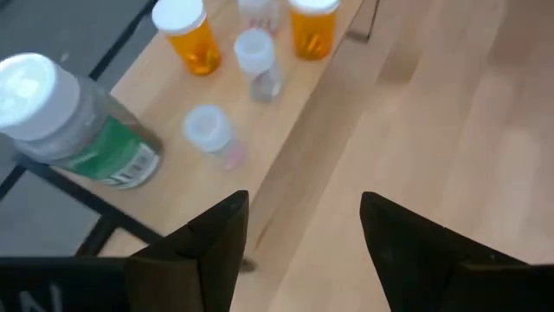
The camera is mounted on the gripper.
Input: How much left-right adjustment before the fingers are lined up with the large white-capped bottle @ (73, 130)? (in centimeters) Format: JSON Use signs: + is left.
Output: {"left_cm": 13.6}
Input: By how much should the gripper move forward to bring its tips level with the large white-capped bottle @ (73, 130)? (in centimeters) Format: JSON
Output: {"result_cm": 6.8}
